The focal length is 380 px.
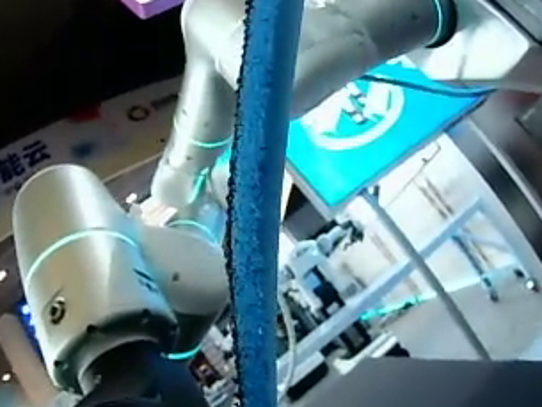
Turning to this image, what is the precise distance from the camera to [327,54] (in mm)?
354

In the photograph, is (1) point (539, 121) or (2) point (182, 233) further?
(1) point (539, 121)

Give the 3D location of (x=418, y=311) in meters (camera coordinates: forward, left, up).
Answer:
(3.795, -1.638, -1.137)

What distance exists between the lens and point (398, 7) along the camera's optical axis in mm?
388

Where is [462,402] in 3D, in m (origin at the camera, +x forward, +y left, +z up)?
(0.364, -0.237, -0.228)

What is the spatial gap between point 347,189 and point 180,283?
4.135 ft

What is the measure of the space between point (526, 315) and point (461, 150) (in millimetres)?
1127

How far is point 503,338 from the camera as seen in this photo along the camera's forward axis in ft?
6.121

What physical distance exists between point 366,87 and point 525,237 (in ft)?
3.541

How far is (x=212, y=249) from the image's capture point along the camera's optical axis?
14.36 inches

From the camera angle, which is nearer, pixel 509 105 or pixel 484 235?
pixel 509 105

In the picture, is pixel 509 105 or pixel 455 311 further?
pixel 509 105

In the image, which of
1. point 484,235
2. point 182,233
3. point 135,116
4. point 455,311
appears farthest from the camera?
point 135,116

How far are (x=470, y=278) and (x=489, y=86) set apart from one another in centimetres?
313.9

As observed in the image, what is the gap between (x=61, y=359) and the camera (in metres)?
0.185

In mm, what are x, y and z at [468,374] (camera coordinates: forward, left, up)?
(421, -272, -218)

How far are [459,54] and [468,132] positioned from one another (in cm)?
145.5

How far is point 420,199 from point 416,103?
248.6cm

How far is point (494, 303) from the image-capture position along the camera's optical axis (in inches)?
98.73

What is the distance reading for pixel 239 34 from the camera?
0.354m

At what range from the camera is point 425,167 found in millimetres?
3450

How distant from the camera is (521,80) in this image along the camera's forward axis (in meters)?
0.408

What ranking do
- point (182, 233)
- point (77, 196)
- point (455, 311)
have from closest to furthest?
point (77, 196) → point (182, 233) → point (455, 311)
